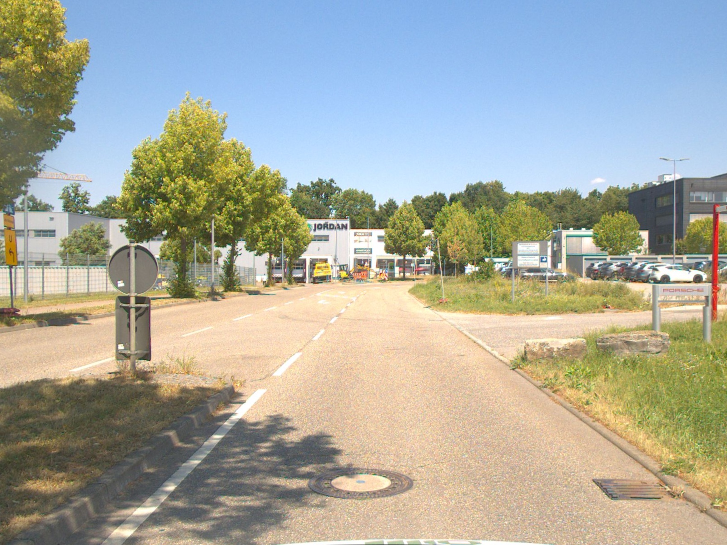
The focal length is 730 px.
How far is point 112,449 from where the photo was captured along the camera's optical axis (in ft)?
18.6

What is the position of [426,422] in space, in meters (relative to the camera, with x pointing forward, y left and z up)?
(7.41, -0.64, -1.45)

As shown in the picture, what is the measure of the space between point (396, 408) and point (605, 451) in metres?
2.51

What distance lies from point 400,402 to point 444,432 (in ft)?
5.23

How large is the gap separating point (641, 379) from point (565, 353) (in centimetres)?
271

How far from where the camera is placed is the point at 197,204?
32.4m

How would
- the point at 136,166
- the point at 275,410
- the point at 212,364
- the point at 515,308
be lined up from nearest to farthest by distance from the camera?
the point at 275,410
the point at 212,364
the point at 515,308
the point at 136,166

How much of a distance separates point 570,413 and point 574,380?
1367 mm

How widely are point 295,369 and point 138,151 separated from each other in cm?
2476

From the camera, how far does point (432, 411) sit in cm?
800

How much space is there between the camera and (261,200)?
1792 inches

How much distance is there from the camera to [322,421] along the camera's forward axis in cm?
760

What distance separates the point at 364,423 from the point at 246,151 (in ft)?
131

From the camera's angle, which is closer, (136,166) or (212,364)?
(212,364)

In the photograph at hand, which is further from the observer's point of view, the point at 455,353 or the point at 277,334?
the point at 277,334

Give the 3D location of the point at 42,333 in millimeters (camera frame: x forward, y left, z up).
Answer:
(17350, 7495, -1346)

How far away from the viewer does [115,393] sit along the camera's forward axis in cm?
789

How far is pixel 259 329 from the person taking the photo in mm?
19544

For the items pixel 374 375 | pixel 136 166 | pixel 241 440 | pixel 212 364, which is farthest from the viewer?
pixel 136 166

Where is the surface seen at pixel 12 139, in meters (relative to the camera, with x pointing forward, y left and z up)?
(18.29, 8.64, 3.11)

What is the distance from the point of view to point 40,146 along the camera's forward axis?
17573 millimetres

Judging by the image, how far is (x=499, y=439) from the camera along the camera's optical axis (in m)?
6.76

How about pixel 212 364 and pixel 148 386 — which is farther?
pixel 212 364
